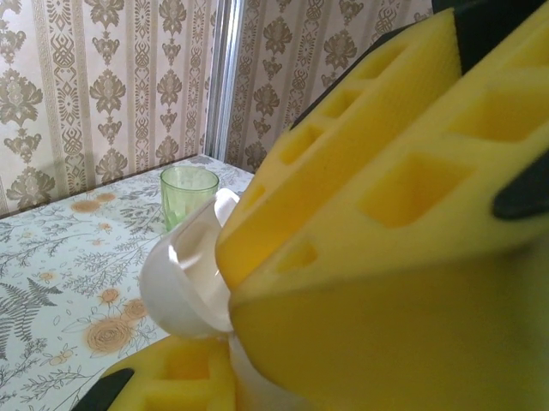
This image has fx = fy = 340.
What's the depth to the surface at (140, 207)?
about 56.0 centimeters

What's the straight distance from the surface at (9, 223) over to the surface at (155, 126)?
about 31.5 centimeters

camera to the surface at (108, 132) longer than camera to the surface at (214, 198)?
yes

Is the camera more than 88 centimeters away from the surface at (155, 126)?
no

